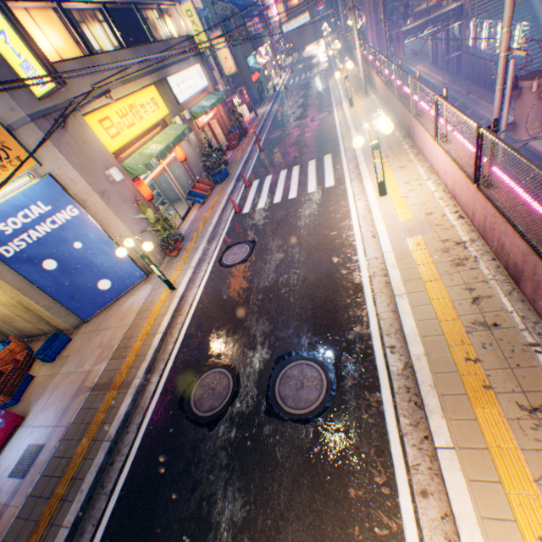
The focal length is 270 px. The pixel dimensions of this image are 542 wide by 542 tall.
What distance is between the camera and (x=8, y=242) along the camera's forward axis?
7934 millimetres

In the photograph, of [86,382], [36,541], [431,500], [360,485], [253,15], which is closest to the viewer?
[431,500]

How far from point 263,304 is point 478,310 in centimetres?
464

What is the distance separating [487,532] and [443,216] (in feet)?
19.6

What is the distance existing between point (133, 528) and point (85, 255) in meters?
7.72

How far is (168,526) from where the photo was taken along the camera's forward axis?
176 inches

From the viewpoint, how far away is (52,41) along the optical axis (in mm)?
9227

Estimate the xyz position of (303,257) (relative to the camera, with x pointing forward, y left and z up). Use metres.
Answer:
(8.11, -0.98, 0.42)

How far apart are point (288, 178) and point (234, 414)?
410 inches

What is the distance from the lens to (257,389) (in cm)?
562

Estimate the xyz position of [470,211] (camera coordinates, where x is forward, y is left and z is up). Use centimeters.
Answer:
(605, -446, 133)

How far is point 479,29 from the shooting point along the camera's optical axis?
24344 millimetres

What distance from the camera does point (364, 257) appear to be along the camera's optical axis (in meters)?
7.11

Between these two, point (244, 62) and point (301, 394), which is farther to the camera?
point (244, 62)

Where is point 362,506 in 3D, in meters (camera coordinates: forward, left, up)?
(3.72, -1.26, -3.24)

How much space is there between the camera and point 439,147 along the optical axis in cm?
695

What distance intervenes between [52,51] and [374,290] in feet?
42.3

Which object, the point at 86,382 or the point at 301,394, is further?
the point at 86,382

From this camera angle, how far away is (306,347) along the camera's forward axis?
586 centimetres

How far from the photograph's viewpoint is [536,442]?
336 centimetres

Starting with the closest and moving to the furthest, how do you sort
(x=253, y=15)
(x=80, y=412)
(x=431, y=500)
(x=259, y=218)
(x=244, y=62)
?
(x=431, y=500) < (x=80, y=412) < (x=259, y=218) < (x=244, y=62) < (x=253, y=15)

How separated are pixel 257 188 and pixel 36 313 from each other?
10140mm

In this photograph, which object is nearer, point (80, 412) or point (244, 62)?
point (80, 412)
